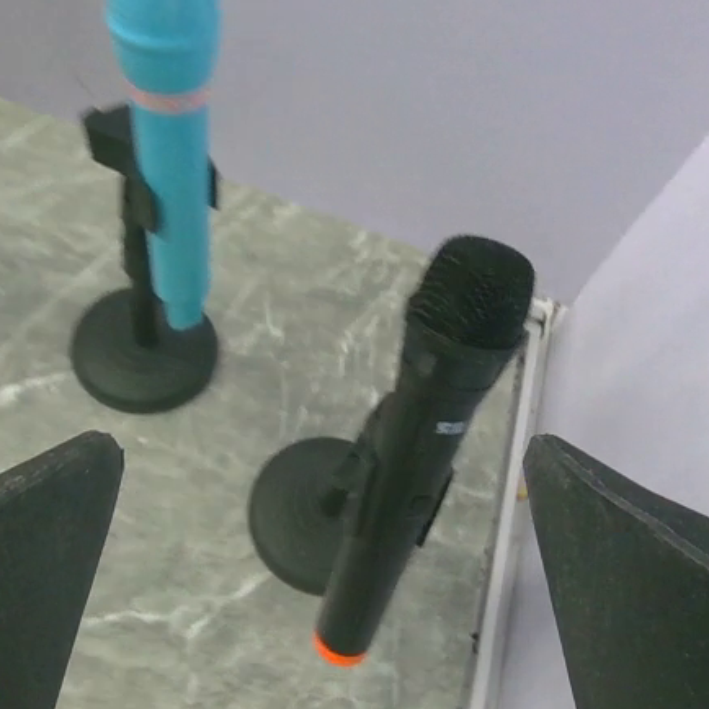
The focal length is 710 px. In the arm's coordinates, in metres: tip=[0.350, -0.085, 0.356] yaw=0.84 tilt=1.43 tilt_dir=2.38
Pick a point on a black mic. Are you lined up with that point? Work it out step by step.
Black mic: pixel (376, 494)
Spot straight below the gripper: (222, 679)
Gap right in the picture: about 0.053 m
Gap up in the picture: about 0.056 m
Picture right, in the arm's axes = (cos(yaw), sin(yaw)) = (cos(0.84), sin(0.84)) = (0.667, 0.745)
Picture up, in the arm's axes = (-sin(yaw), cos(yaw)) = (-0.745, 0.667)
Move = gap right * picture right + gap up * picture up = 0.053 * (0.667, 0.745) + 0.056 * (-0.745, 0.667) = (-0.006, 0.077) m
New position = tip + move = (0.350, -0.085) + (-0.006, 0.077) = (0.344, -0.008) m
Length of the move = sqrt((-0.006)^2 + 0.077^2) = 0.077 m
Lined up (within 0.02 m)? 0.077 >= 0.02, so no
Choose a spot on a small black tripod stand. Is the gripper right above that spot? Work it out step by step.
Small black tripod stand: pixel (141, 363)
Spot straight below the gripper: (222, 679)
Gap right in the picture: about -0.082 m
Gap up in the picture: about 0.214 m
Picture right, in the arm's axes = (cos(yaw), sin(yaw)) = (cos(0.84), sin(0.84)) = (0.667, 0.745)
Picture up, in the arm's axes = (-sin(yaw), cos(yaw)) = (-0.745, 0.667)
Move = gap right * picture right + gap up * picture up = -0.082 * (0.667, 0.745) + 0.214 * (-0.745, 0.667) = (-0.214, 0.082) m
New position = tip + move = (0.350, -0.085) + (-0.214, 0.082) = (0.136, -0.003) m
Length of the move = sqrt((-0.214)^2 + 0.082^2) = 0.229 m
Lined up (within 0.02 m)? 0.229 >= 0.02, so no
